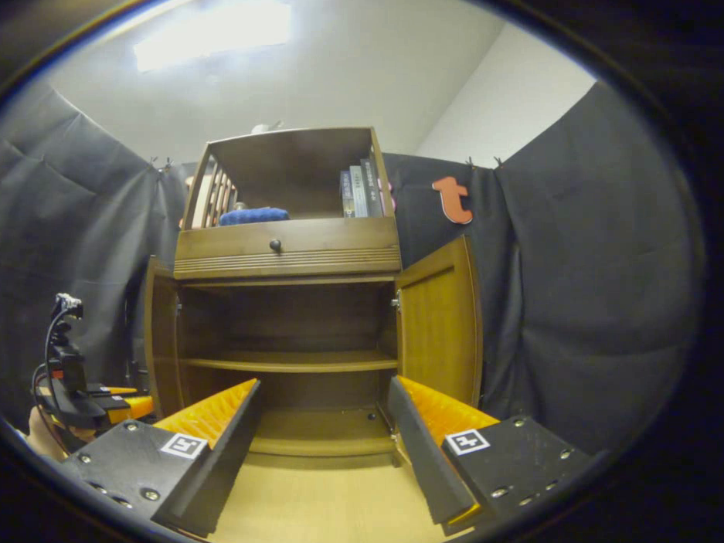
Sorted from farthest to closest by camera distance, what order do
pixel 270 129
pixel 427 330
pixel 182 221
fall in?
pixel 270 129 > pixel 182 221 > pixel 427 330

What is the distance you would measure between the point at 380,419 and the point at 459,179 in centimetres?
131.2

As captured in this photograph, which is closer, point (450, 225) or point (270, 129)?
point (270, 129)

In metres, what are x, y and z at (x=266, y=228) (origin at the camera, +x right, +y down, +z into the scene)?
(-0.227, -0.120, 0.554)

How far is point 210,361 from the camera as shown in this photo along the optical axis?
1.658 feet

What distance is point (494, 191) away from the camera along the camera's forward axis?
1.18m

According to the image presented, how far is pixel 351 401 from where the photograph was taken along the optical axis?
2.810 ft

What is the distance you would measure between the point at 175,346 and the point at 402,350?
53.3 cm

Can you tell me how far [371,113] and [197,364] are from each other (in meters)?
2.60

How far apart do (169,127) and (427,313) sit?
9.103 feet

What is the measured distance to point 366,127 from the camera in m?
0.75

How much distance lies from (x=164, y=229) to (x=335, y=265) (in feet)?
2.98

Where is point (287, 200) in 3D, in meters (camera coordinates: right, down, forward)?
(-0.312, -0.350, 0.987)

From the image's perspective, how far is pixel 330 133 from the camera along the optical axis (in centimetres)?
74.9

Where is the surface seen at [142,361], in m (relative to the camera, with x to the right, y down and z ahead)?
(-0.891, 0.429, 0.656)

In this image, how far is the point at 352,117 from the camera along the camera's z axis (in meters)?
2.03

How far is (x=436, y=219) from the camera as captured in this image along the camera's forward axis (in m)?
1.08

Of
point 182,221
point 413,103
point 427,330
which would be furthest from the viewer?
point 413,103

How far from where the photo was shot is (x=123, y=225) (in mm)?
645

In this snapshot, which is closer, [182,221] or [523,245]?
[182,221]

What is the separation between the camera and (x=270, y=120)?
184.9 cm

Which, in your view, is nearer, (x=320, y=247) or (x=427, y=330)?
(x=427, y=330)

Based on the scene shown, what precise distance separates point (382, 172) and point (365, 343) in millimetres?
680
